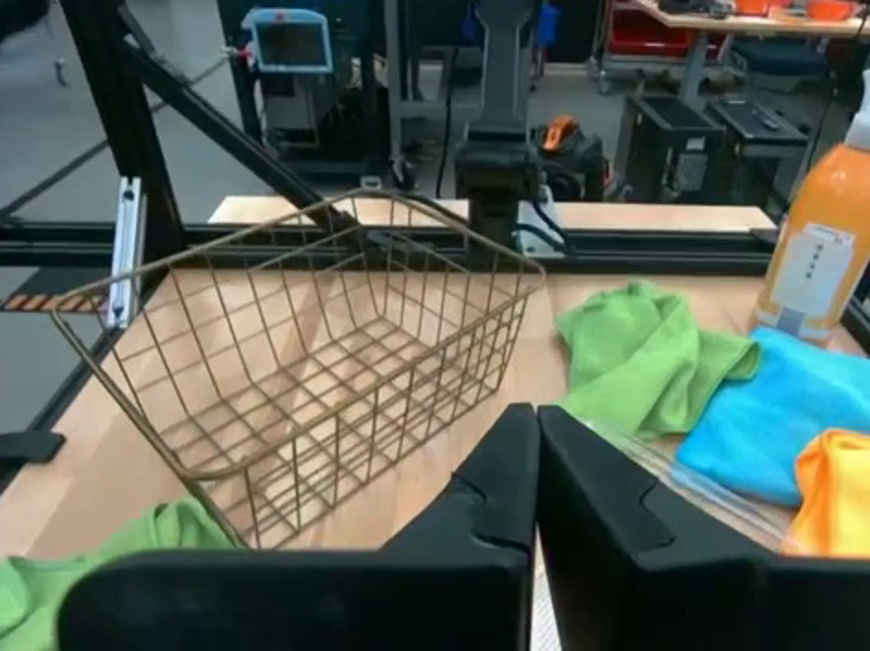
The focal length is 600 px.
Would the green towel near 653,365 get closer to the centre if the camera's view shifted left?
No
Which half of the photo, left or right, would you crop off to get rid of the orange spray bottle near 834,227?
Right
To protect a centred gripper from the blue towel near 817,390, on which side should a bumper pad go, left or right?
Right
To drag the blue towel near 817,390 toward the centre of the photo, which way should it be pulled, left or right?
Left
